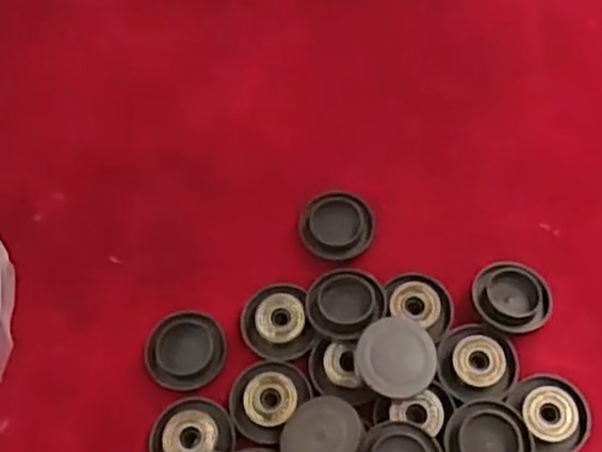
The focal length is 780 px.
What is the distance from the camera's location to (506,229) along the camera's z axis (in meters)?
0.349

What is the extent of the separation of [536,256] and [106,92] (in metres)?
0.226

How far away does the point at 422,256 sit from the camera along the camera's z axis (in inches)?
13.60

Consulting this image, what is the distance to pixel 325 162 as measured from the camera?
0.374 metres

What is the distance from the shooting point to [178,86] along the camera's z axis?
400 mm

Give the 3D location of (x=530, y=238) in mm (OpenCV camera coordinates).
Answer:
(103, 6, 347)

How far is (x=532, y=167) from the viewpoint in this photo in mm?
362

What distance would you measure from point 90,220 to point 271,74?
0.116m

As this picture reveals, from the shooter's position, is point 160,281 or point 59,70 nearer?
point 160,281

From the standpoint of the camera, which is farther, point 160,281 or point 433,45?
point 433,45

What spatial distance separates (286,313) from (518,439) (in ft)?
0.348

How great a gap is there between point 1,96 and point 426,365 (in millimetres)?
247

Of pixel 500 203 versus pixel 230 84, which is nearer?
pixel 500 203

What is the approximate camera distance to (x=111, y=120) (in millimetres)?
391

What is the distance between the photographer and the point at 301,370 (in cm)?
32.1

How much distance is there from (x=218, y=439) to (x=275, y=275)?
0.247 ft

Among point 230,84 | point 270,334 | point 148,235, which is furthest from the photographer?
point 230,84

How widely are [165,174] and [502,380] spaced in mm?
182

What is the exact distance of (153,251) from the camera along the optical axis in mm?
355

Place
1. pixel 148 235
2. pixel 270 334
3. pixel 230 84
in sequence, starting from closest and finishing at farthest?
pixel 270 334
pixel 148 235
pixel 230 84

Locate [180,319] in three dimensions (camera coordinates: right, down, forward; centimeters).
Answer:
(-5.1, 3.9, 33.1)

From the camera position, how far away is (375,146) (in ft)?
1.230

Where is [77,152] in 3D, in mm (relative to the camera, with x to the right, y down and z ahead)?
(-108, -35, 381)
